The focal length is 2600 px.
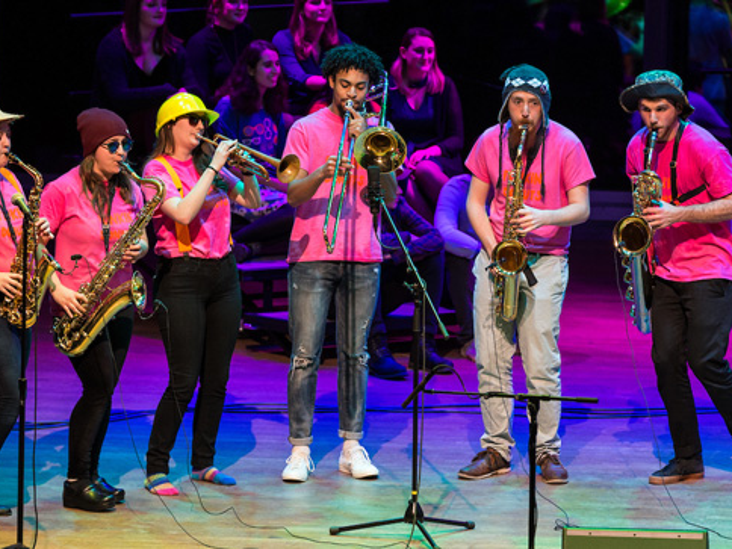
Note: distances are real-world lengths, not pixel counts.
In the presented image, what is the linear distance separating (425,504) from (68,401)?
13.6 ft

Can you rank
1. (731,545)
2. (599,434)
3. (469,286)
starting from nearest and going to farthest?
(731,545) → (599,434) → (469,286)

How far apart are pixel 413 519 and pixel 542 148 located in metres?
2.00

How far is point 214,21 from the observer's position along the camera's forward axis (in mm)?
19160

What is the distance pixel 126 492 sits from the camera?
1103cm

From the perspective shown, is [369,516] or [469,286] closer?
[369,516]

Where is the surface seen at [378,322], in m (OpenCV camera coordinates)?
(0.08, 0.30, 16.22)

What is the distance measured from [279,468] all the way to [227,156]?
5.76 ft

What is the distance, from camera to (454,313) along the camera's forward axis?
17.8 metres

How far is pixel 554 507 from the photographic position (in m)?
10.6

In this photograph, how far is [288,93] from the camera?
18.0 meters

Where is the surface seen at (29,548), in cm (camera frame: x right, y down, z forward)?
(-123, 100, 949)

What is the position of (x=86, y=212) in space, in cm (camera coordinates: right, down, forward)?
(-112, -25, 1040)

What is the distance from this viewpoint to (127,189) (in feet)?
35.1

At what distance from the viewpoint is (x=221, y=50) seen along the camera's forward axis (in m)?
18.9

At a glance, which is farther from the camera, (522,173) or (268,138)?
(268,138)

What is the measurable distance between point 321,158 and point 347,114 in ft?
1.24

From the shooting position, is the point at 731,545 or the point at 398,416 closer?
the point at 731,545

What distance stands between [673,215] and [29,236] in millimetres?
2792

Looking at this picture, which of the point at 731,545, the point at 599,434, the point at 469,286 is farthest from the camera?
the point at 469,286

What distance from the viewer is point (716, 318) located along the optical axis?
11.1 m

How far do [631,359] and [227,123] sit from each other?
10.1ft

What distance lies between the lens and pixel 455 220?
16977 mm
